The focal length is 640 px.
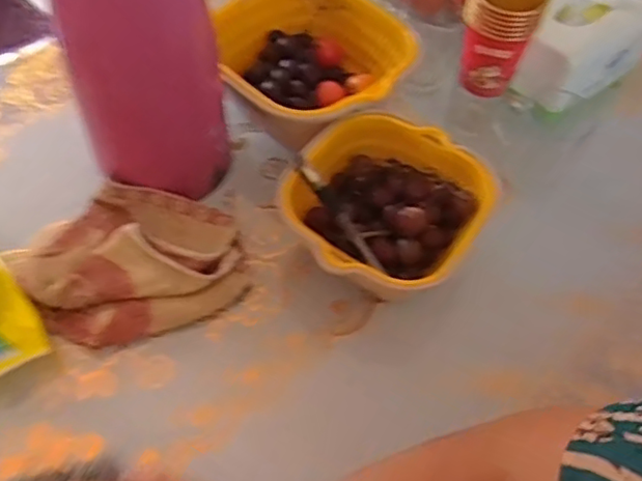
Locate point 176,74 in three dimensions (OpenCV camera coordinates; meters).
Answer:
(-0.126, -0.145, 0.558)

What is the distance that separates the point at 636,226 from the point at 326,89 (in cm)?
36.6

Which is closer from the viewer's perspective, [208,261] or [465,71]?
[208,261]

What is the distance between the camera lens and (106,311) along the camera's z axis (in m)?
0.552

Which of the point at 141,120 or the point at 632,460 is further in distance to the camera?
the point at 141,120

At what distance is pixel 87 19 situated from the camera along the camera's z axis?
49.9 cm

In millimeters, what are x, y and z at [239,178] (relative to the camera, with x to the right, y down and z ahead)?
(-86, -65, 669)

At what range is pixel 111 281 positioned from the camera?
1.844 feet

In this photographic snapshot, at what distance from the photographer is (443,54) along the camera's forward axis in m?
0.756

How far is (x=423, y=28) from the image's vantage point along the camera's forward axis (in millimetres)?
757

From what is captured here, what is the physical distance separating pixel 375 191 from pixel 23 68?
1.477ft

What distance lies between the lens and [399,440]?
0.538 m

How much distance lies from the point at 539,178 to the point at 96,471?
20.79 inches

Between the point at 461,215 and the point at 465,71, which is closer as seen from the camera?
the point at 461,215

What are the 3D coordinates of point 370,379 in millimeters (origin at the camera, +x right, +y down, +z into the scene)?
(44, 123, 563)

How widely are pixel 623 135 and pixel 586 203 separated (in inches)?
3.70

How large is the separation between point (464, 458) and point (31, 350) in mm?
355

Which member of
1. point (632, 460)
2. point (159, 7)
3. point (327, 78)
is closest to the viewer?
point (632, 460)

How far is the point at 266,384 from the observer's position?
0.549m

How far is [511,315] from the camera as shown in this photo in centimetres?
58.7

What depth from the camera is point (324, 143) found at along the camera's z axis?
644 mm

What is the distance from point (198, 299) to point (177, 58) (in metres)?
0.209

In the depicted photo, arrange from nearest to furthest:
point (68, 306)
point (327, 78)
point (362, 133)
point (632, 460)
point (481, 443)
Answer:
point (632, 460), point (481, 443), point (68, 306), point (362, 133), point (327, 78)
